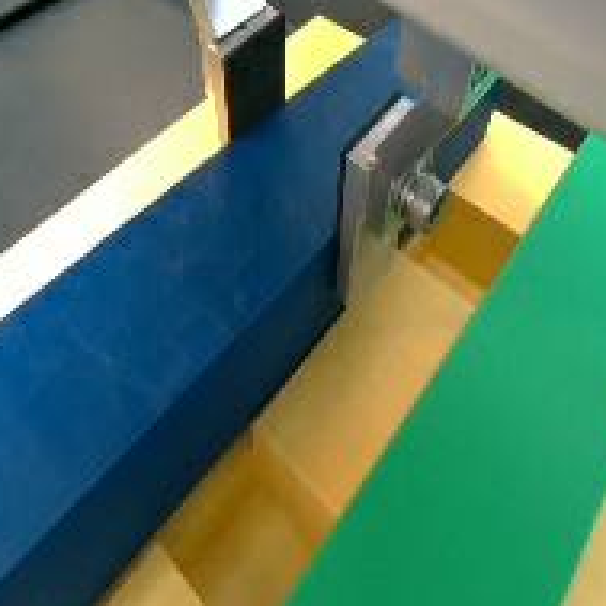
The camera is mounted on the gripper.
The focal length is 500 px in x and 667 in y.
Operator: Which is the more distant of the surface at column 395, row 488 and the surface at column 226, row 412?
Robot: I think the surface at column 226, row 412.
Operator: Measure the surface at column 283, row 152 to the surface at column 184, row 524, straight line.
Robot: 3.4 in
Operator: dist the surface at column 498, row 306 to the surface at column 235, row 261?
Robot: Roughly 2.6 in.
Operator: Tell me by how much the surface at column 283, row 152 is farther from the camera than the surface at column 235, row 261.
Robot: Approximately 1.0 in.
